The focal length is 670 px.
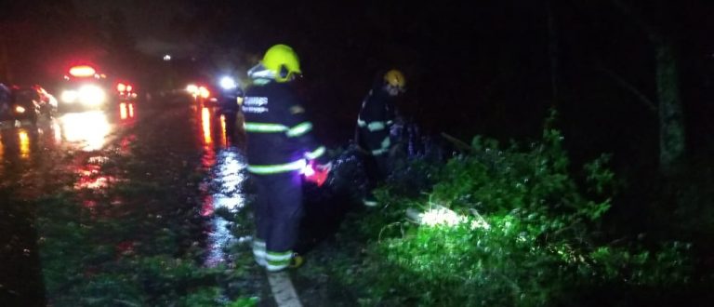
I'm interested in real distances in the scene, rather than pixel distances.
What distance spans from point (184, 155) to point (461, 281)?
9.35m

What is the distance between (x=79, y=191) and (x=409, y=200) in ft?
16.9

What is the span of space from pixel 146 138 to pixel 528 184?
11889 millimetres

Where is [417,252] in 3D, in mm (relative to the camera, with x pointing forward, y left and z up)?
(5711, -523, -850)

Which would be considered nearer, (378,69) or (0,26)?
(378,69)

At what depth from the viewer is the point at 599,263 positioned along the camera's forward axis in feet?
17.7

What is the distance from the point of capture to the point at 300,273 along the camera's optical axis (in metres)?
5.90

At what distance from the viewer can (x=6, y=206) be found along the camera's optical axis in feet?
27.5

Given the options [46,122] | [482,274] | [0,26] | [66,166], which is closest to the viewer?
[482,274]

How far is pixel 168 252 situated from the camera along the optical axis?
21.6 feet

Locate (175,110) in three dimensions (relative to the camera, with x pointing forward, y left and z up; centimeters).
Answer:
(2916, 797, 190)

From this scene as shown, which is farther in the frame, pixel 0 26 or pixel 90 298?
pixel 0 26

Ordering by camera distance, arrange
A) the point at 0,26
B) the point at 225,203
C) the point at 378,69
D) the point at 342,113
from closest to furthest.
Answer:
the point at 225,203
the point at 378,69
the point at 342,113
the point at 0,26

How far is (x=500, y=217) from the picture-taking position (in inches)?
245

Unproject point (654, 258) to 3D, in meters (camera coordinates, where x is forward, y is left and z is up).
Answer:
(5.86, -2.62, -0.92)

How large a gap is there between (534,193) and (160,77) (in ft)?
166

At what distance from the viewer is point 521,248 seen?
5.54 metres

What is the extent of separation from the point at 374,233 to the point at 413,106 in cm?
748

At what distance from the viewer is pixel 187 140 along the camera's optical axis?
1620 centimetres

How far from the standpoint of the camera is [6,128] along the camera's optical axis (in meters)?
19.5

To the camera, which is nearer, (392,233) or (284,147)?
(284,147)

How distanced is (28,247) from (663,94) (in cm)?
745

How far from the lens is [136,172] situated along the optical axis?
11203mm
